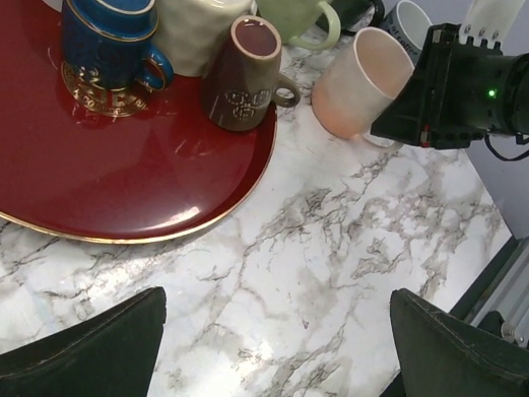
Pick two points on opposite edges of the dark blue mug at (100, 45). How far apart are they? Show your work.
True size ~ 6.9 cm
Edges: (61, 45), (152, 45)
Size in the image = 152 - 61 = 91 px
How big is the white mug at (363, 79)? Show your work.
True size ~ 11.9 cm
Edges: (324, 127), (396, 41)
Size in the image = sqrt((396 - 324)**2 + (127 - 41)**2) = 112 px
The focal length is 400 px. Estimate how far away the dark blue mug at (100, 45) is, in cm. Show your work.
Distance from the camera = focal length * true size / size in the image = 400 * 6.9 / 91 = 30.3 cm
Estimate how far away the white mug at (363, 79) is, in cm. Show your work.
Distance from the camera = focal length * true size / size in the image = 400 * 11.9 / 112 = 42.5 cm
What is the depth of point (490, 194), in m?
0.681
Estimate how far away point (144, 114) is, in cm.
34.4
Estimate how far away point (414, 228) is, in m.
0.504
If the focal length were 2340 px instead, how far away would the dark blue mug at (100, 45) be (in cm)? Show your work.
Distance from the camera = focal length * true size / size in the image = 2340 * 6.9 / 91 = 177.4 cm
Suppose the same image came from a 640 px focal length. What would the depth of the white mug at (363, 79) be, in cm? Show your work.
Distance from the camera = focal length * true size / size in the image = 640 * 11.9 / 112 = 68.0 cm
